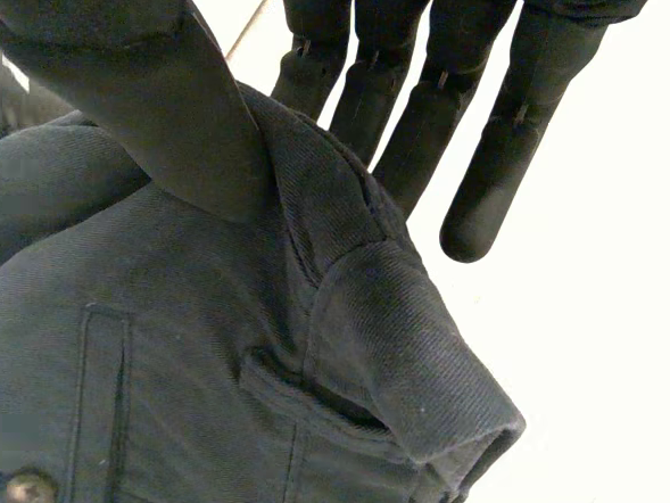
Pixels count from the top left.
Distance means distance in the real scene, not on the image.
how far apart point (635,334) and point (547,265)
129 mm
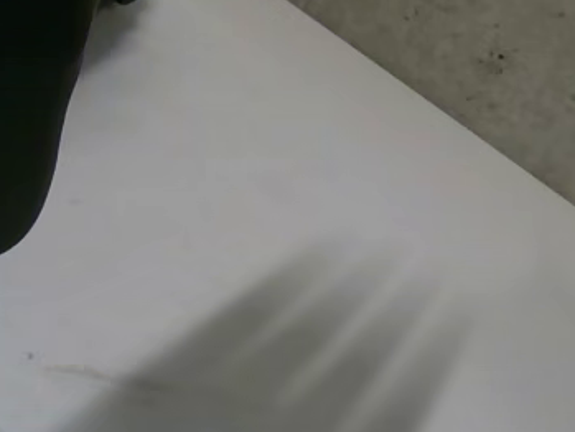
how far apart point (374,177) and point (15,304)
252 mm
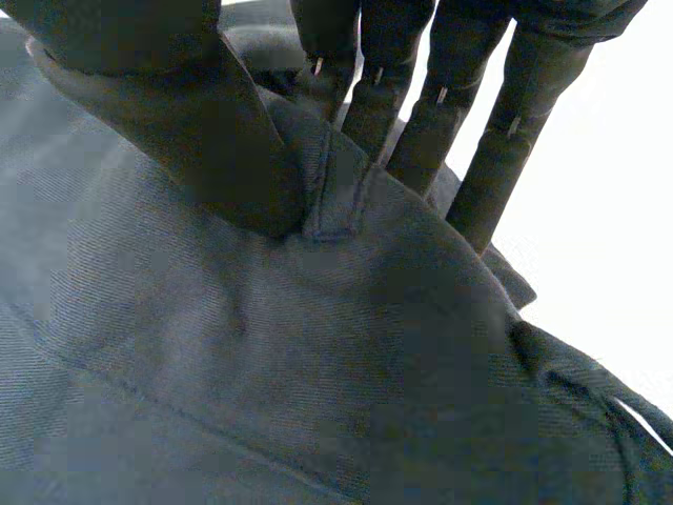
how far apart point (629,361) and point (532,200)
118 mm
